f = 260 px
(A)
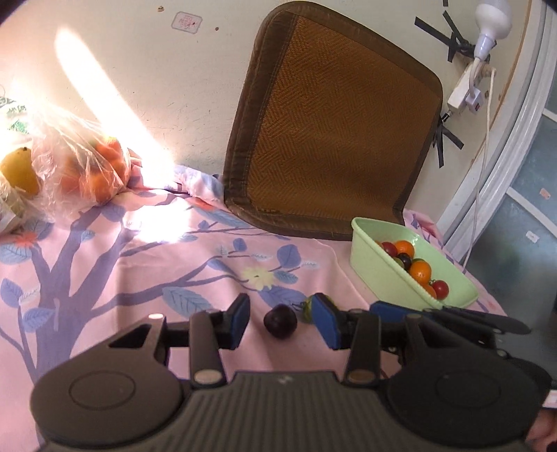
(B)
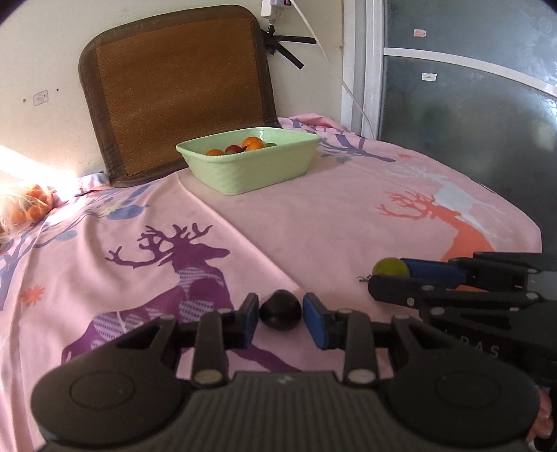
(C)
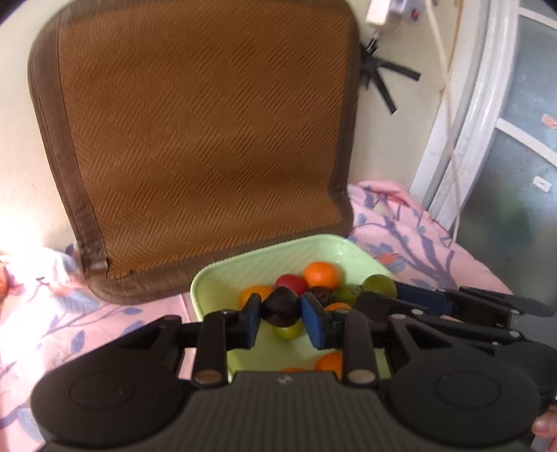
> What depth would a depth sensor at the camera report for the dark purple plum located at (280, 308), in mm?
141 millimetres
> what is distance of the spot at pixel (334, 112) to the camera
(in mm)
305 millimetres
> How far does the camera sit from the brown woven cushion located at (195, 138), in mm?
249 millimetres
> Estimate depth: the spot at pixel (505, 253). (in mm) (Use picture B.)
138 millimetres
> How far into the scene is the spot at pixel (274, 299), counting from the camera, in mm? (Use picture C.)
144 millimetres
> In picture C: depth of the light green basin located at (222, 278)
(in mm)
220 millimetres
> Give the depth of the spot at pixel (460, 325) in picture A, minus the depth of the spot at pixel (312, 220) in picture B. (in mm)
-95 millimetres
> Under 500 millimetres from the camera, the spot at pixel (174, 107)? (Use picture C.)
yes
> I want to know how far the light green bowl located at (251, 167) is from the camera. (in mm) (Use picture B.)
287 millimetres
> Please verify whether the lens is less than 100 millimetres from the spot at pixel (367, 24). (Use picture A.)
no
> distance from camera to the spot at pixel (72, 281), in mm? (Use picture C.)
221 millimetres
